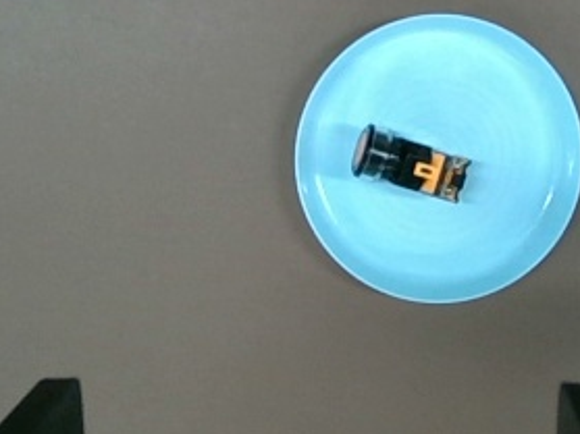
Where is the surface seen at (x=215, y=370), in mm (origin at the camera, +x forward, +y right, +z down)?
(556, -48, 100)

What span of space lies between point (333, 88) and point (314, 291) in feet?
0.445

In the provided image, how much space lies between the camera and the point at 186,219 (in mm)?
540

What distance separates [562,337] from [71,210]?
0.336 metres

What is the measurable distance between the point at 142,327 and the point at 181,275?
0.043 m

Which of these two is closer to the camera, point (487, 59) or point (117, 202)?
point (487, 59)

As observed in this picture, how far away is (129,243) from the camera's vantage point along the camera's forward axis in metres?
0.545

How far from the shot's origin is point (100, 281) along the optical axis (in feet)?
1.803

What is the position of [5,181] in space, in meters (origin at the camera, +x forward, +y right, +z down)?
(0.542, -0.183, -0.024)

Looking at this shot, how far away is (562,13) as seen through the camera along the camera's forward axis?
505mm

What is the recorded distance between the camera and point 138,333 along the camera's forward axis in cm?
55.4

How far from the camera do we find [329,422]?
0.558 metres

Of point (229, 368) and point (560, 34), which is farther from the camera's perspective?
point (229, 368)

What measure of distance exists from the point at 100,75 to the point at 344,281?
0.208 m

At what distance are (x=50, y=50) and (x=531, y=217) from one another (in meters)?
0.330

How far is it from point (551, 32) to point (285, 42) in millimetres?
175

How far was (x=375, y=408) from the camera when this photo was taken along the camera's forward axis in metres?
0.555

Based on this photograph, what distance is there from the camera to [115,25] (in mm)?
522

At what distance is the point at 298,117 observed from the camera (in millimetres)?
526

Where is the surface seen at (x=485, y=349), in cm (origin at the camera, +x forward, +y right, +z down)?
(54.5, 13.2, 8.9)
